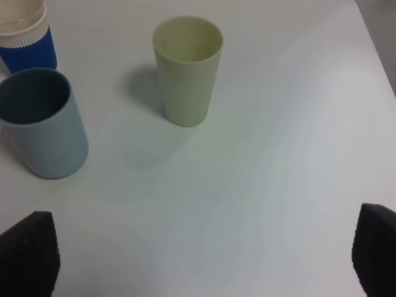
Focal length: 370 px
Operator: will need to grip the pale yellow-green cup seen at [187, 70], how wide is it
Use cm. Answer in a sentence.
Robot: To fit around the pale yellow-green cup seen at [187, 70], the fingers should spread 6.3 cm.
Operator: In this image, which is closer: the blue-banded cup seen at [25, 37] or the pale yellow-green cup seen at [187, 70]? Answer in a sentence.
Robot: In the comparison between the blue-banded cup seen at [25, 37] and the pale yellow-green cup seen at [187, 70], the closer to the camera is the pale yellow-green cup.
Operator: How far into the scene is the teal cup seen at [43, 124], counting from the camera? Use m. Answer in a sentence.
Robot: The teal cup seen at [43, 124] is at a depth of 0.318 m.
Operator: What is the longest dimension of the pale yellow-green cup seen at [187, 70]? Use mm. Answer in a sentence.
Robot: The estimated length of the pale yellow-green cup seen at [187, 70] is 121 mm.
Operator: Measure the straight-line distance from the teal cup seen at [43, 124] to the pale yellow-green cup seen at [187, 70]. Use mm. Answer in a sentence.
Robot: The vector from the teal cup seen at [43, 124] to the pale yellow-green cup seen at [187, 70] has a length of 138 mm.
